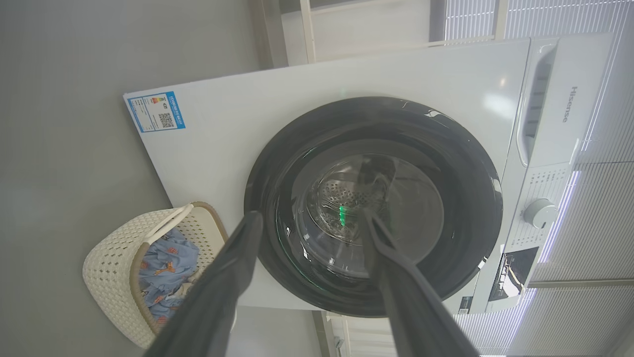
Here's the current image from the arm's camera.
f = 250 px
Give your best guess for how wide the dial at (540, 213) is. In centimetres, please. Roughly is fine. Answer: I'd estimate 5 centimetres.
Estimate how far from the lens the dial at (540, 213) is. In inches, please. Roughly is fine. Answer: Looks like 16 inches.
